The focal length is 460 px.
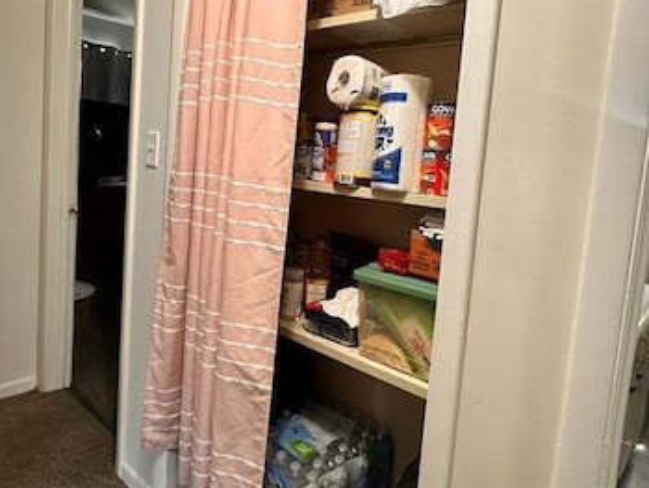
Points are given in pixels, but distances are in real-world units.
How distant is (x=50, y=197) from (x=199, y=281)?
1325 millimetres

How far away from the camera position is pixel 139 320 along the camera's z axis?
5.28ft

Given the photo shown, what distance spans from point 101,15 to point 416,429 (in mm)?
3940

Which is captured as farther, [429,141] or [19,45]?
[19,45]

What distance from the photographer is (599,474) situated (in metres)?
0.72

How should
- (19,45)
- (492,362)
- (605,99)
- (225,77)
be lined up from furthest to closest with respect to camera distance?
(19,45), (225,77), (492,362), (605,99)

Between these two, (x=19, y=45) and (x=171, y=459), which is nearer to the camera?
(x=171, y=459)

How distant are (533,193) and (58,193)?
2.14m

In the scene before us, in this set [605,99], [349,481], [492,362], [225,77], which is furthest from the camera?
[349,481]

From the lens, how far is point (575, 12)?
0.64 m

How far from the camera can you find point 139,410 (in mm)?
1676

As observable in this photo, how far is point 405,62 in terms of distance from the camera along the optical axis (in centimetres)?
125

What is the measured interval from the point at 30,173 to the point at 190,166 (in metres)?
1.33

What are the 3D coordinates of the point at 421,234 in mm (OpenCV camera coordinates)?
(207, -28, 983)

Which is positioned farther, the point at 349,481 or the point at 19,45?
the point at 19,45

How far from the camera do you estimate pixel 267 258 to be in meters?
1.11

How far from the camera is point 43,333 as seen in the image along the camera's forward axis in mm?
2282

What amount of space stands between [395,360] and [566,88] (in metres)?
0.65

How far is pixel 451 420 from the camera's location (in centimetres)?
85

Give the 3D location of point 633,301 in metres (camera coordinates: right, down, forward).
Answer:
(0.43, 0.08, 0.66)

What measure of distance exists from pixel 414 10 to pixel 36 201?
2.05m

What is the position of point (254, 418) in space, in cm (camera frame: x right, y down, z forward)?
(-17, 41, 117)

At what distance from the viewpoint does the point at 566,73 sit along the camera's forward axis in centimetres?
66
